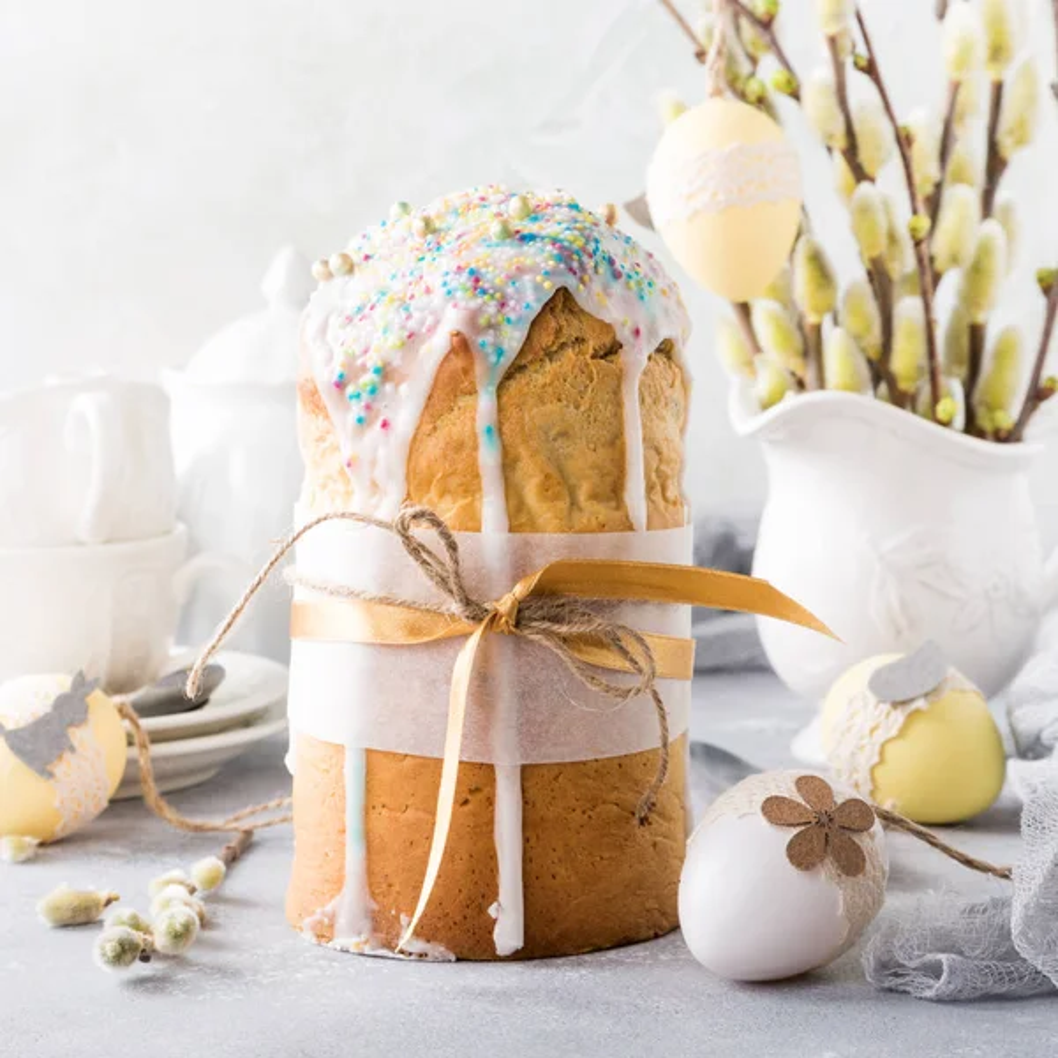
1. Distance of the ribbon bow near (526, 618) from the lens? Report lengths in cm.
59.8 cm
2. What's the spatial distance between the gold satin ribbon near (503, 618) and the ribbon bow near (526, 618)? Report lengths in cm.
0.6 cm
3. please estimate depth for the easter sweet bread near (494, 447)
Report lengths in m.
0.599 m
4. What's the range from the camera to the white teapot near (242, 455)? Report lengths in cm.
86.3 cm
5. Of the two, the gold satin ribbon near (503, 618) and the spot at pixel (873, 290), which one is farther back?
the spot at pixel (873, 290)
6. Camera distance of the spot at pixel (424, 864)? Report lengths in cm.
61.2 cm
